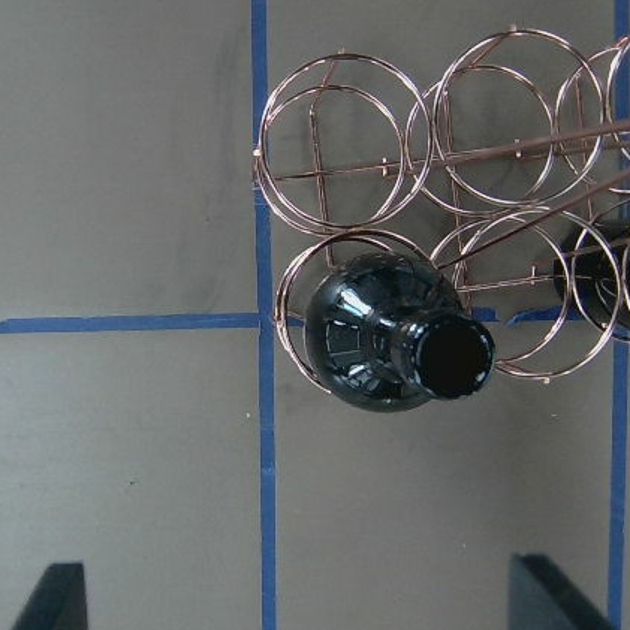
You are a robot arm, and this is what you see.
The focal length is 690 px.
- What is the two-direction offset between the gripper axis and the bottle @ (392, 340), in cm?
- Go 4.0 centimeters right and 4.3 centimeters up.
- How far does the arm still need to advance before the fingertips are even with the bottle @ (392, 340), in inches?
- Close to 3.3 inches.
